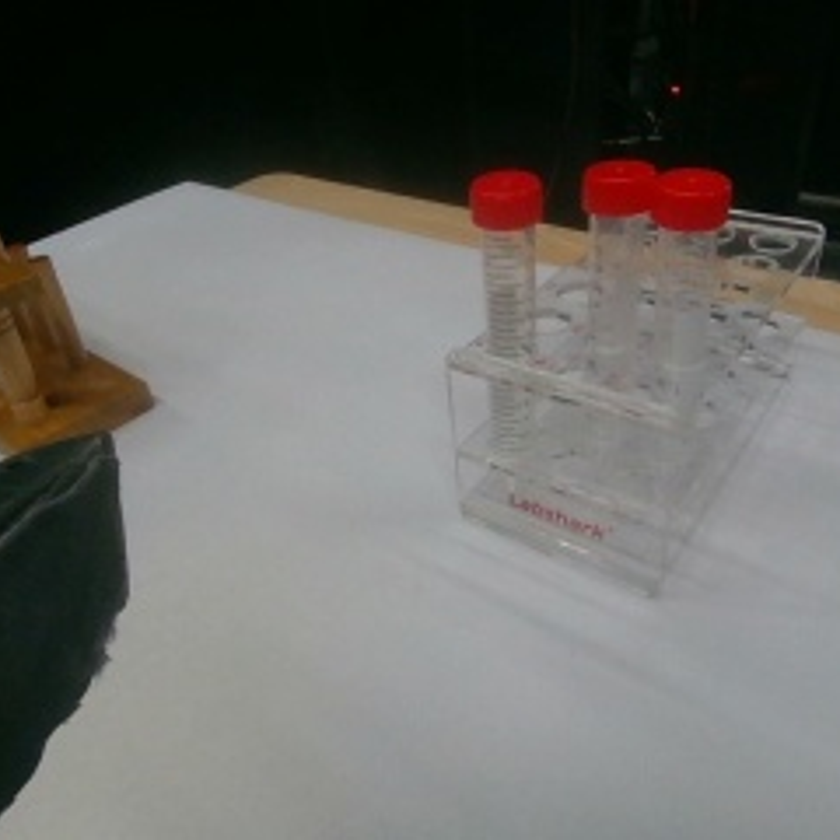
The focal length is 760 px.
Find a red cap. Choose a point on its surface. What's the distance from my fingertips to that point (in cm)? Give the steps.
Where the fingertips would meet: pixel (475, 463), depth: about 11.2 cm
Red cap: pixel (505, 187), depth: about 21.9 cm
Ahead = object depth - fingertip depth = 21.9 - 11.2 = 10.7 cm
Right of the fingertips: about 1.7 cm
Down from the fingertips: about -7.3 cm
Total distance = sqrt(ahead^2 + right^2 + down^2) = sqrt(10.7^2 + 1.7^2 + (-7.3)^2) = 13.1 cm
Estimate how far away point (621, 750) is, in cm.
21.1
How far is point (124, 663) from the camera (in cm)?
25.3
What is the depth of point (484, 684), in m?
0.23
